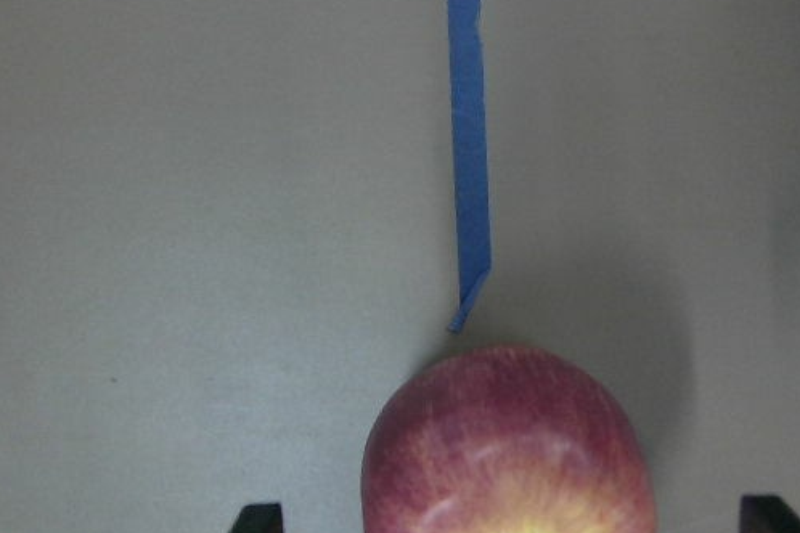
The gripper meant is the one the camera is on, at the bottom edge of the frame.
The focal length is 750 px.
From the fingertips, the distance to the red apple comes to 0.9 cm.
